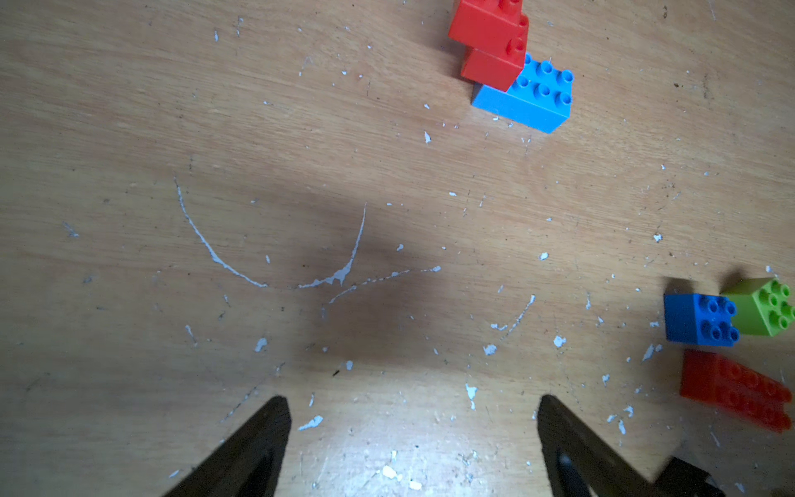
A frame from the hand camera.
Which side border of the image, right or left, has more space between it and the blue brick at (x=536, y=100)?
Left.
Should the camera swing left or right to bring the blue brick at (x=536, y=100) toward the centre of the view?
Right.
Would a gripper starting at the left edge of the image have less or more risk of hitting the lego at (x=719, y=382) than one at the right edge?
Less.
